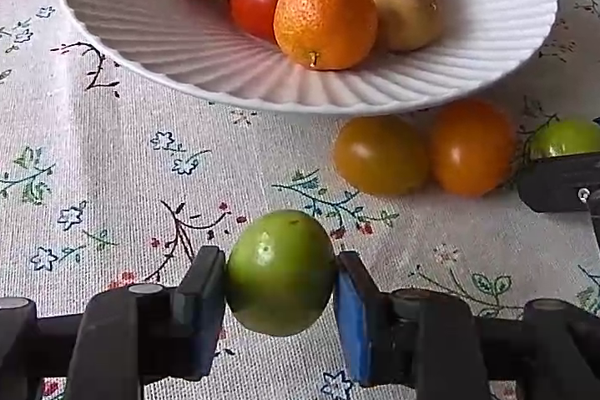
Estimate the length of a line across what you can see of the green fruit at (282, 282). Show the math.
Real size ~ 3.0 cm
Edges: (282, 210), (282, 336)
Size in pixels = 336 - 210 = 126 px
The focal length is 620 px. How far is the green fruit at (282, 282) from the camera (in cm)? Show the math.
Depth = focal length * real size / size in pixels = 620 * 3.0 / 126 = 14.8 cm
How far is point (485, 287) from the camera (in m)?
0.182
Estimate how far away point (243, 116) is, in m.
0.230
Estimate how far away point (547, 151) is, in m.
0.195
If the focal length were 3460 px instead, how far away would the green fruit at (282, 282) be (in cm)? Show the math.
Depth = focal length * real size / size in pixels = 3460 * 3.0 / 126 = 82.4 cm
